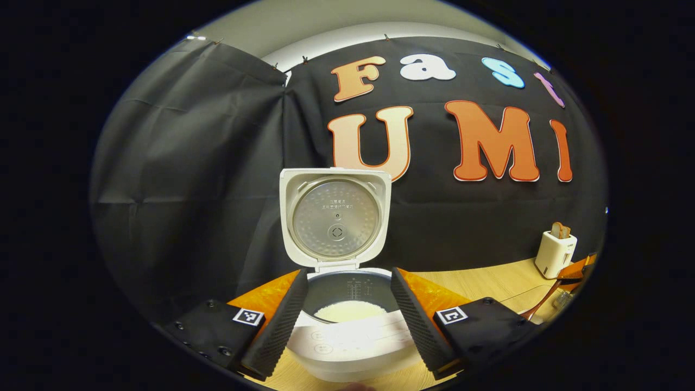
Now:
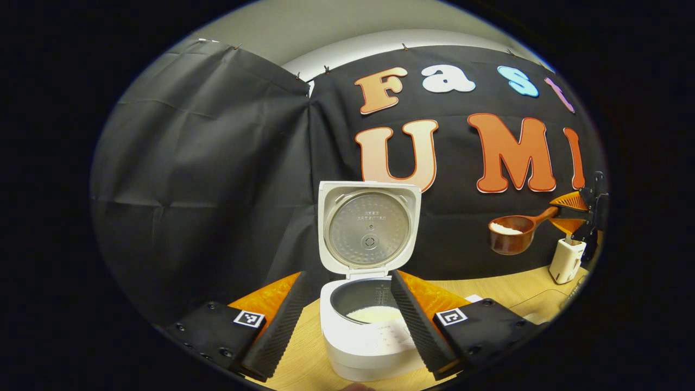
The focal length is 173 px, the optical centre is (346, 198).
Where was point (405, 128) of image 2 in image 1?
[378, 114]
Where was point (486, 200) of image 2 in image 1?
[463, 188]
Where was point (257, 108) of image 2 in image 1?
[229, 99]
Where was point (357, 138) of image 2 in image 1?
[329, 125]
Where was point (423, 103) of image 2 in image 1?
[399, 91]
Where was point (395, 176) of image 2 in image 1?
[367, 164]
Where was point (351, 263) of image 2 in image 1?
[318, 255]
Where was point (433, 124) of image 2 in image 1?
[408, 110]
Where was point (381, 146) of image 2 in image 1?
[353, 133]
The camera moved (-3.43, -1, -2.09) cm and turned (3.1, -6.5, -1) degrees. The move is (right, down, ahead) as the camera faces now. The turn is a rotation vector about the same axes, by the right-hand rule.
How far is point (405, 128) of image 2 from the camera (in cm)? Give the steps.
In image 1: (378, 114)
Lens distortion: too large to triangulate
Estimated depth: about 57.4 cm
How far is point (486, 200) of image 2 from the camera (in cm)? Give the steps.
In image 1: (463, 188)
Lens distortion: too large to triangulate
Estimated depth: about 43.3 cm
